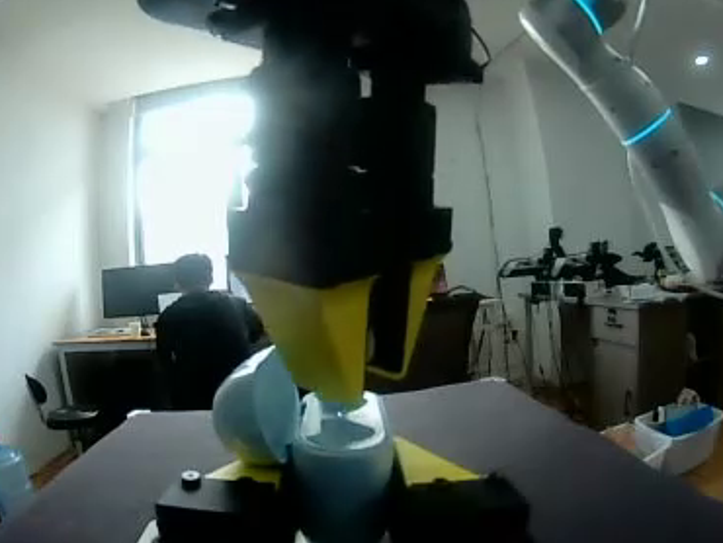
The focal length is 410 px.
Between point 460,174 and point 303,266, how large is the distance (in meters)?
2.99

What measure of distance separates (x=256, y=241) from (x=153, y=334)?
223.1cm

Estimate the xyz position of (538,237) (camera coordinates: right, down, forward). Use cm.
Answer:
(127.5, -25.2, 276.9)

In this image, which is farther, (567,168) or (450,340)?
(567,168)

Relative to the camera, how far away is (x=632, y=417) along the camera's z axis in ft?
4.54

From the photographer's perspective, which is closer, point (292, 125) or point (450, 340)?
point (292, 125)

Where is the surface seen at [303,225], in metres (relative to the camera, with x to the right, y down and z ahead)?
(-0.010, -0.008, 0.071)

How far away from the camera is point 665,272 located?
1.84m

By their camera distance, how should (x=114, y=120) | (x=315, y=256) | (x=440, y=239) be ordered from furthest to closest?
1. (x=114, y=120)
2. (x=440, y=239)
3. (x=315, y=256)

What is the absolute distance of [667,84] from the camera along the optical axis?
2282 mm

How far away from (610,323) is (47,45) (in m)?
3.37

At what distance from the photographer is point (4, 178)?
5.245ft

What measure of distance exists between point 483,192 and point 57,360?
10.196ft

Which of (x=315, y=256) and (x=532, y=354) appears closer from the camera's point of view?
(x=315, y=256)

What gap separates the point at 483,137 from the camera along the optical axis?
288.8 centimetres

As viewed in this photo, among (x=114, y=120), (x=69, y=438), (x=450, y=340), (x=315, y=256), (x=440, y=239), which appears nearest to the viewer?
(x=315, y=256)

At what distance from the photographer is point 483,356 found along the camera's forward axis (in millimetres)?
2689

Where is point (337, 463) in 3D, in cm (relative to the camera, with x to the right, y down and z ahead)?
(-0.5, 4.4, 8.7)

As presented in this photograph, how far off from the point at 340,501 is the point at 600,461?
1.289ft

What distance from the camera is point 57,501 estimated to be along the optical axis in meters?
0.31

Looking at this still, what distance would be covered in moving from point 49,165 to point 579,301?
10.448 ft

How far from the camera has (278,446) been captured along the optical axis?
9.6cm

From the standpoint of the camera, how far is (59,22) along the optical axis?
59.09 inches
